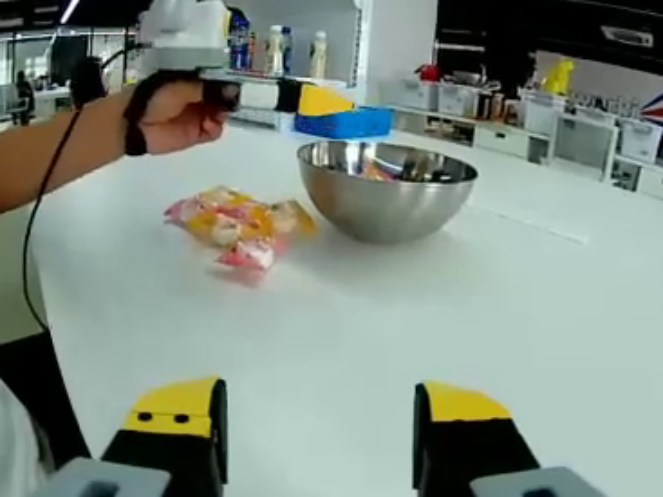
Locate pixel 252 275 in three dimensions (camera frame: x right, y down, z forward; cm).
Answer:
(-7.0, 2.5, 33.4)

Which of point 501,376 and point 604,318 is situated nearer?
point 501,376

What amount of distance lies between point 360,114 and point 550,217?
68.6 cm

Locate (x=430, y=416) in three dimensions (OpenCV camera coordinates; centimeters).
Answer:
(2.5, 4.3, 8.7)

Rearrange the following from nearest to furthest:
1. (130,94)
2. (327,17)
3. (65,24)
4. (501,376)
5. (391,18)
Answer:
(501,376), (130,94), (327,17), (391,18), (65,24)

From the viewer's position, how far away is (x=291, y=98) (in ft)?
0.989

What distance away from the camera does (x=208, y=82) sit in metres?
0.285

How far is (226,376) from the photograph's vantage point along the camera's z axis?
220mm

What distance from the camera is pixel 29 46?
4.268 meters

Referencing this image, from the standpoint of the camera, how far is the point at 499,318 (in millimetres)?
295

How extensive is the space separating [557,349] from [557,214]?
1.340 ft

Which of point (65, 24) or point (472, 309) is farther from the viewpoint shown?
point (65, 24)

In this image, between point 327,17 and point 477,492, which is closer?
point 477,492

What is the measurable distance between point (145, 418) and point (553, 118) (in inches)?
98.04

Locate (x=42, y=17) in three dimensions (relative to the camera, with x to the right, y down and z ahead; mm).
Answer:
(-5393, -4028, 4497)

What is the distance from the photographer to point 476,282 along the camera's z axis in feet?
1.160

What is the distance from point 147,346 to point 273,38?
1.141 m

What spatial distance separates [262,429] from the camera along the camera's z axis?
0.614 feet

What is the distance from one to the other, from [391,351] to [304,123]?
96.0 cm

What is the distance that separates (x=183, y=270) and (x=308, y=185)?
0.152 meters

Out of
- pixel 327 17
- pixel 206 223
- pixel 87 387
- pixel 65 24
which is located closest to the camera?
pixel 87 387

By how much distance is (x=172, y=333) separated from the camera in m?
0.249

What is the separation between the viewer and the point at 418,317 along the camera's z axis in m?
0.296
